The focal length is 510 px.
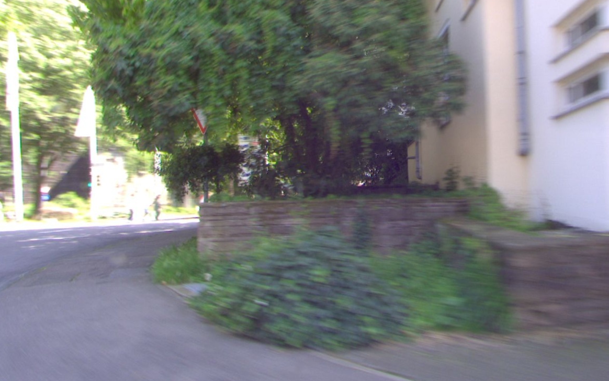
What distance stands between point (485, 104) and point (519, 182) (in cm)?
134

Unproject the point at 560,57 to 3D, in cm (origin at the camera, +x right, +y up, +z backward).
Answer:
(356, 179, -675)

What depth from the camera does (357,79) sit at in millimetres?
7257

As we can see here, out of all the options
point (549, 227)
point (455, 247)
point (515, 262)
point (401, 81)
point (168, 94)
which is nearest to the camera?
point (515, 262)

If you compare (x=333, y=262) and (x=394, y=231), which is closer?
(x=333, y=262)

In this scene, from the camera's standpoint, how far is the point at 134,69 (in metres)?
7.86

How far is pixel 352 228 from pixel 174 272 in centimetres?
259

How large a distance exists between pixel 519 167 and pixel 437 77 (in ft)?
6.78

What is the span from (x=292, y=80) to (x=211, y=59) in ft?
4.23

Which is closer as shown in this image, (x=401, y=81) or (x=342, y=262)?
(x=342, y=262)

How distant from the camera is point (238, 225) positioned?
7.90 metres

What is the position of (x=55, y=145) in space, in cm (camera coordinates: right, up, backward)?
(-2052, 367, -4626)

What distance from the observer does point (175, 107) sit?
750 cm

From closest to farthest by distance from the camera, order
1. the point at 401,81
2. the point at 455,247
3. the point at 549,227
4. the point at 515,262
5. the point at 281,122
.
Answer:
the point at 515,262 → the point at 455,247 → the point at 549,227 → the point at 401,81 → the point at 281,122

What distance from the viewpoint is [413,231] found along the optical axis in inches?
309

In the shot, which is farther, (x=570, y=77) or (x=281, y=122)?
(x=281, y=122)

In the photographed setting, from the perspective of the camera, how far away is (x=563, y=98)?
6.77 m

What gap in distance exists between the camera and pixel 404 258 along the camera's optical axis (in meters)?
6.86

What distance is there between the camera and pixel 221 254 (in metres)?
7.87

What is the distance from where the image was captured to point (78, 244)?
14.4m

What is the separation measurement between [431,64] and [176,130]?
12.7 ft

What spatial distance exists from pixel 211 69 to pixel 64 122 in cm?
4181

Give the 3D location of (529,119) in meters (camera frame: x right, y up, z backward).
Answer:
(3.56, 1.09, -7.71)
